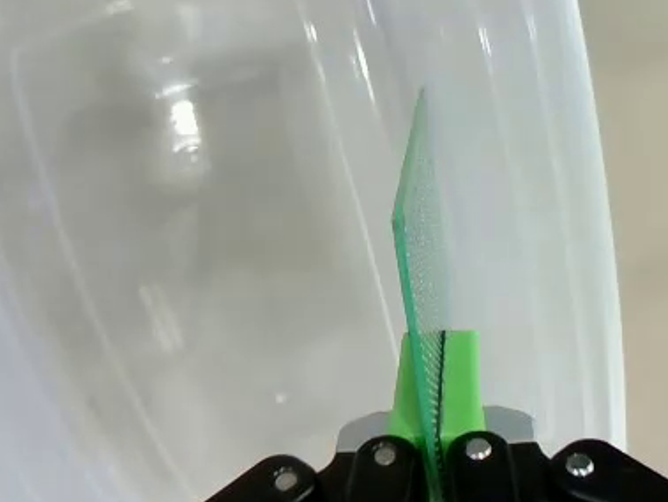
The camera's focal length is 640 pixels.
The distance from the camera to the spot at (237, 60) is 9.4 in.
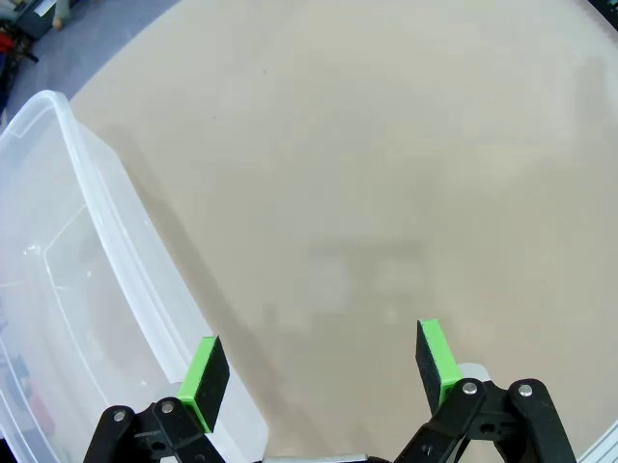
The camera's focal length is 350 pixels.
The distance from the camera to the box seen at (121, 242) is 6.8 in.
